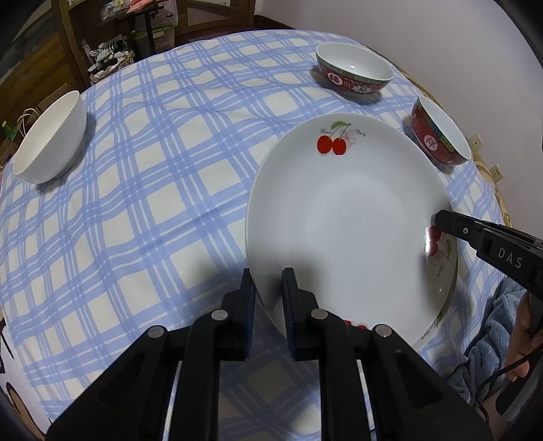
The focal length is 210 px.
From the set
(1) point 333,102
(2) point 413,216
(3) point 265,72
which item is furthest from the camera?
(3) point 265,72

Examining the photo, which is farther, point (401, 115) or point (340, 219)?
point (401, 115)

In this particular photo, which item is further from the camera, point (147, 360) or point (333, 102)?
point (333, 102)

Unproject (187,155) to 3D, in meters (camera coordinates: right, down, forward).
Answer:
(-0.074, -0.060, 0.175)

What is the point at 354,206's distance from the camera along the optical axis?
163 millimetres

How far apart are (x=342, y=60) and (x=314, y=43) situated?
0.112 m

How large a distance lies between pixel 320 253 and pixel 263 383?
109 millimetres

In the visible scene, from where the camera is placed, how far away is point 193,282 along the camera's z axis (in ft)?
0.465

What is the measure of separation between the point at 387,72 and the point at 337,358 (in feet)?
1.102

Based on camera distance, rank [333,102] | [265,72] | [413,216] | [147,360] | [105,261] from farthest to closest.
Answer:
1. [265,72]
2. [333,102]
3. [413,216]
4. [105,261]
5. [147,360]

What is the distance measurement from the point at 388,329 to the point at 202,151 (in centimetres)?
18.9

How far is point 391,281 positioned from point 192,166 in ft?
0.659

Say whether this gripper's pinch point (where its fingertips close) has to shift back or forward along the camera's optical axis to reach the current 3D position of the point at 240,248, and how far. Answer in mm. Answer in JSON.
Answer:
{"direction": "forward", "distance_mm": 25}

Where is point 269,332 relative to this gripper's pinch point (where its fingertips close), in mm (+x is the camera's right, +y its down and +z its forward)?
(1, 47, 6)

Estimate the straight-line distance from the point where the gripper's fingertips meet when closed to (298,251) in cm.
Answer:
2.8

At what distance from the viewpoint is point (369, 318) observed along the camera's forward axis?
0.450ft

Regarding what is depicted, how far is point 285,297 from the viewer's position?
9.2 cm

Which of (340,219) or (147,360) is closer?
(147,360)

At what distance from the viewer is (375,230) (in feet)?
0.530

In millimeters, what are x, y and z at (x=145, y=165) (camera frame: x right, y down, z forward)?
(-115, -52, 167)

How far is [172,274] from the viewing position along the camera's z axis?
14.0 cm

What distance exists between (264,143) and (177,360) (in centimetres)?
17.8

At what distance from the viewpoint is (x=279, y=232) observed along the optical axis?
139mm

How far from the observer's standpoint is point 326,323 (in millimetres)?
70

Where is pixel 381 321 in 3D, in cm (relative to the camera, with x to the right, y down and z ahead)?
(9.0, 8.1, 13.6)

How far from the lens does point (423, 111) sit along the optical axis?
0.178m

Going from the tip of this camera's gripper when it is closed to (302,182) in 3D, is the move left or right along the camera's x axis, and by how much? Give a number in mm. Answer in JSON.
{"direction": "right", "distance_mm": 25}
